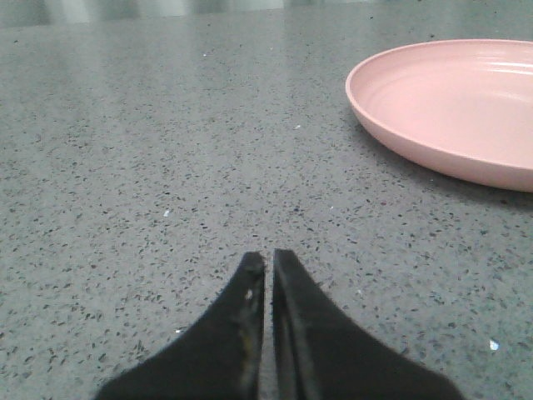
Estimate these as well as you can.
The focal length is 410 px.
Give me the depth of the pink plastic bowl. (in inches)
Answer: 11.6 inches
